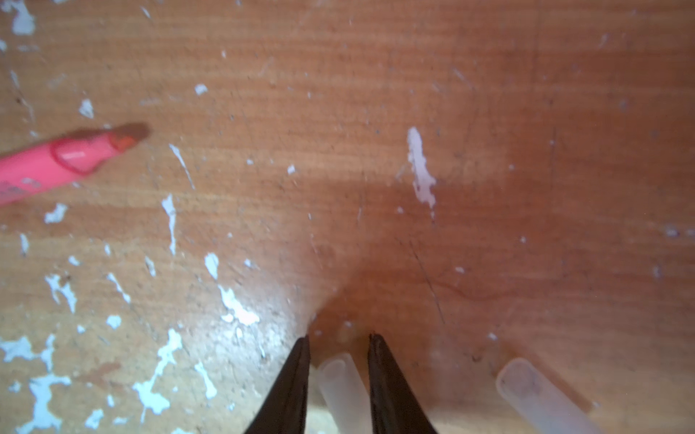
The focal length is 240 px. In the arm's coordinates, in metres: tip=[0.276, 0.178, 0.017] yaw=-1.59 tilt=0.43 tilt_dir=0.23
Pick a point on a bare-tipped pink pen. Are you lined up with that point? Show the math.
Bare-tipped pink pen: at (56, 161)
Going straight down, the gripper lands at: (337, 343)
Offset right in the picture ≈ -0.103 m
Offset up in the picture ≈ 0.067 m
Picture right, in the arm's axes = (cos(yaw), sin(yaw)) = (cos(-1.59), sin(-1.59)) = (-0.019, -1.000)
Picture up, in the arm's axes = (-sin(yaw), cos(yaw)) = (1.000, -0.019)
Move = offset right × picture right + offset up × picture up = -0.103 × (-0.019, -1.000) + 0.067 × (1.000, -0.019) = (0.069, 0.102) m
Goal = tip + move = (0.276, 0.178) + (0.069, 0.102) = (0.345, 0.280) m
Distance to move = √(0.069² + 0.102²) = 0.123 m
Lined up (within 0.02 m)? 0.123 ≥ 0.02, so no
